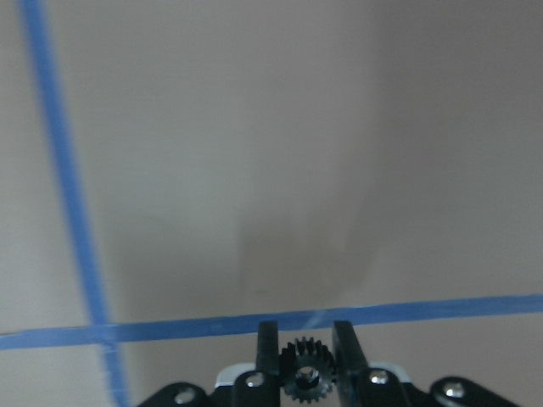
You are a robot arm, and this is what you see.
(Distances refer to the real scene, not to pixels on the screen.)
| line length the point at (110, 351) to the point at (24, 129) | 0.11 metres |
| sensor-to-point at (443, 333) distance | 0.20 metres |
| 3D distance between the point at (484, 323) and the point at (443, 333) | 0.02 metres |
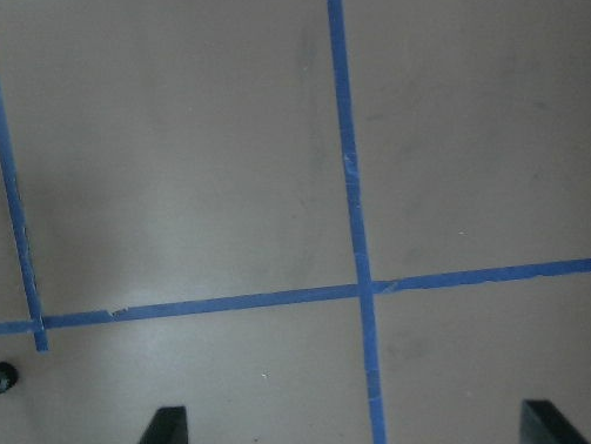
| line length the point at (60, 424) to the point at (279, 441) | 0.17 metres |
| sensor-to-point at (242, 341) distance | 0.41 metres |
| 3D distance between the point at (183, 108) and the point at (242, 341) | 0.17 metres |
